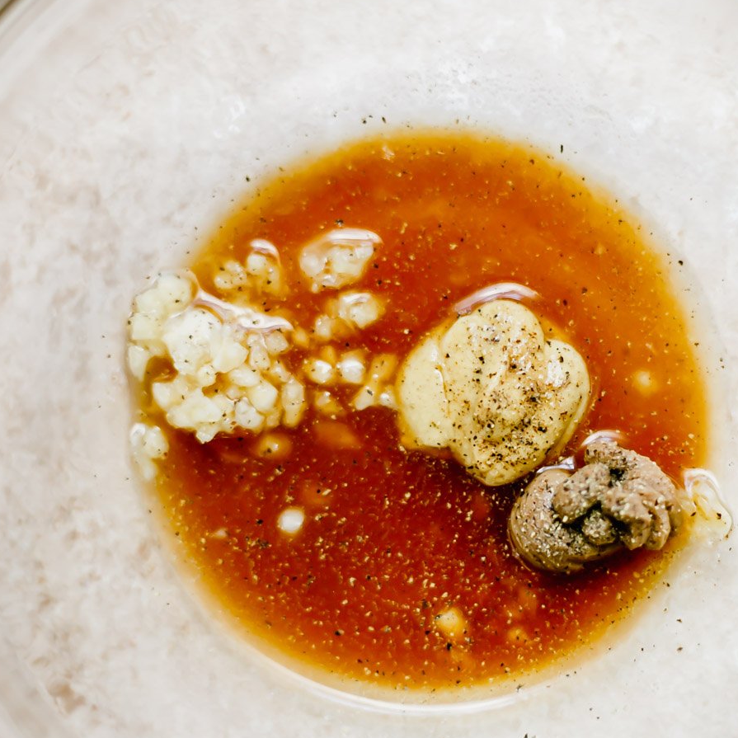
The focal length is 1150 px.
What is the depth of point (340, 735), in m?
0.225
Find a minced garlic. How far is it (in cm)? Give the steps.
Location: (213, 361)
Edge pixels: (134, 302), (298, 422)
Size in the image = sqrt((298 - 134)^2 + (422 - 302)^2) = 203 px
Actual size ≈ 3.9 cm
Distance = focal length * actual size / size in the image = 1150 * 3.9 / 203 = 22.1 cm
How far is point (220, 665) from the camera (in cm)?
22.6
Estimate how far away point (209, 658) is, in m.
0.226
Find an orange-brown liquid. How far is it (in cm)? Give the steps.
Location: (430, 501)
Edge pixels: (331, 670), (541, 153)
Size in the image = sqrt((541 - 331)^2 + (670 - 153)^2) = 558 px
Actual size ≈ 11.2 cm
Distance = focal length * actual size / size in the image = 1150 * 11.2 / 558 = 23.1 cm
